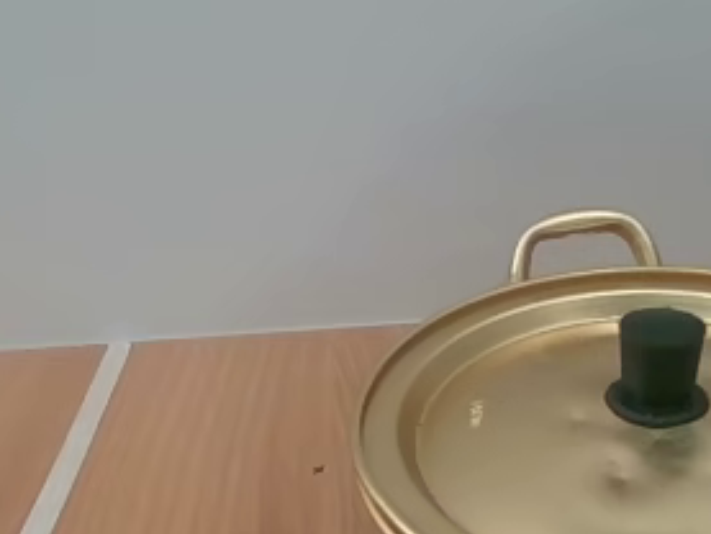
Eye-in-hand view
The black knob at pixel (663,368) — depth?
It's 25.4 cm away.
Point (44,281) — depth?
It's 48.0 cm away.
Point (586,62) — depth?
It's 42.9 cm away.
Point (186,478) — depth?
It's 38.2 cm away.
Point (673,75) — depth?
It's 43.1 cm away.
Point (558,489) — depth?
It's 24.1 cm away.
